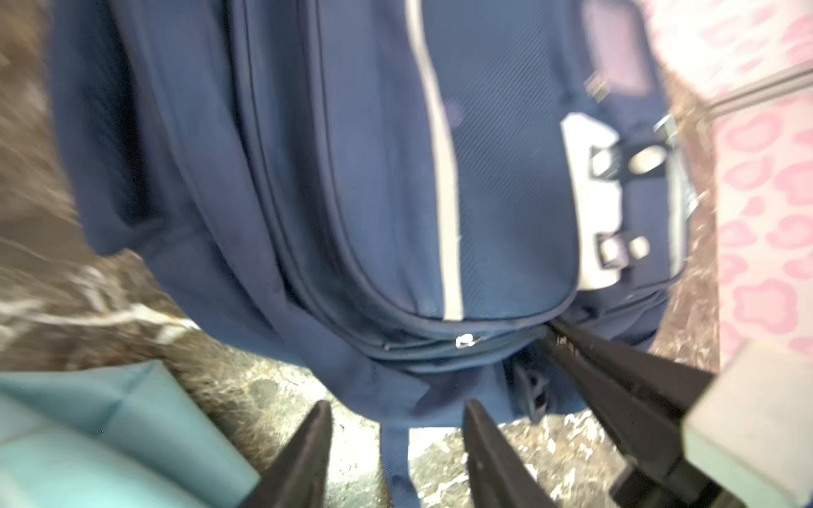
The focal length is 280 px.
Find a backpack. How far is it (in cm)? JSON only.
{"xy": [396, 176], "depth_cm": 12.0}
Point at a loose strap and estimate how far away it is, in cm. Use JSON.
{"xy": [396, 458], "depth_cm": 20.7}
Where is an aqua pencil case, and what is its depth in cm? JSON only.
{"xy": [111, 422], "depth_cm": 12.0}
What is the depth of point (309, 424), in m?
0.079
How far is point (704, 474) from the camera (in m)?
0.108
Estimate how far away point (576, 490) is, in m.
0.308
